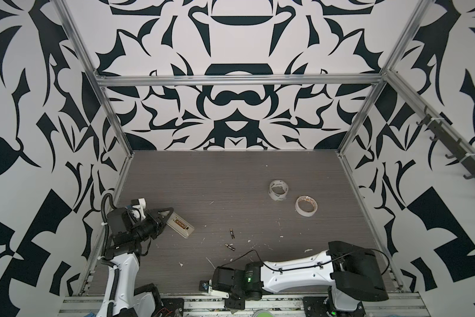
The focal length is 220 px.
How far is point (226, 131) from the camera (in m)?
1.179
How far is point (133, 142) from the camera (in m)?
1.226
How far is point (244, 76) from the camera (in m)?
0.945
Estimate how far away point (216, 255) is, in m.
0.876
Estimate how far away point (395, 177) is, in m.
0.885
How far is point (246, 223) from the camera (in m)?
0.965
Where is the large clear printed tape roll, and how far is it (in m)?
(278, 189), 1.070 m
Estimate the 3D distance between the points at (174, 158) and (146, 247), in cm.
60.6
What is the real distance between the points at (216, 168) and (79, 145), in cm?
62.4
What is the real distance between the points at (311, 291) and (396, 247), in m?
0.406
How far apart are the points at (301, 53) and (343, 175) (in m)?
0.631
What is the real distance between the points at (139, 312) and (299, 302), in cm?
52.4
